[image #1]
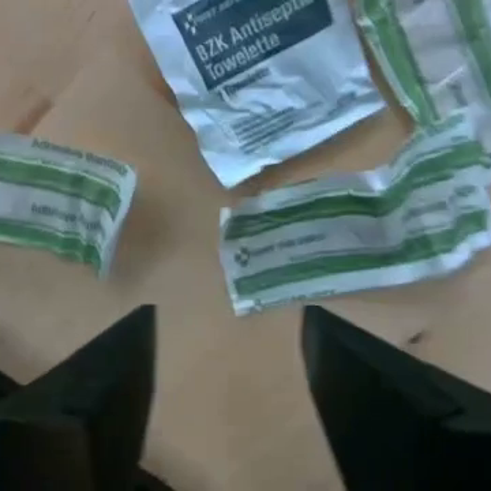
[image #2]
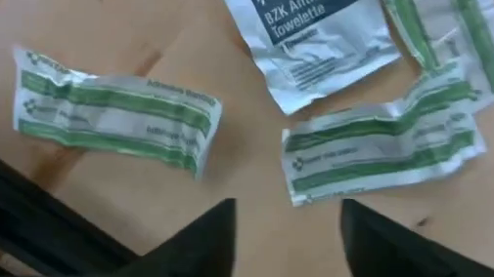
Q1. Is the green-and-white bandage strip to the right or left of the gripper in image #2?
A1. left

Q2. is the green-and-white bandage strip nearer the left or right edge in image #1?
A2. left

